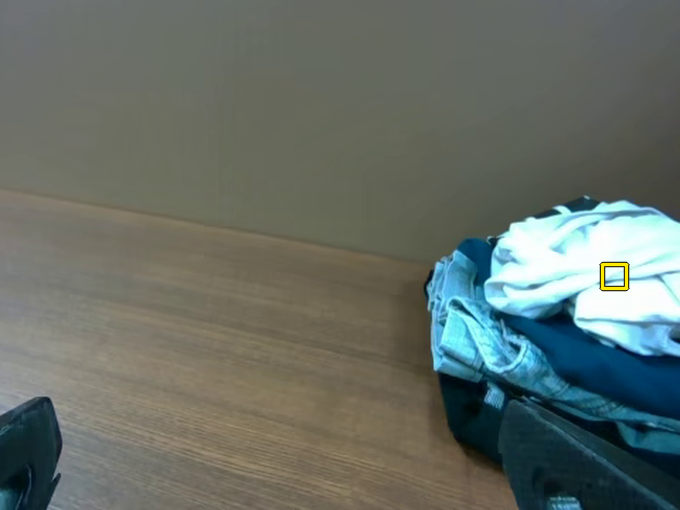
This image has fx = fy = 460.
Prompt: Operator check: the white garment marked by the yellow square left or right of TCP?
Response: right

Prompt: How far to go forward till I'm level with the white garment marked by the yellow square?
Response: 232 mm

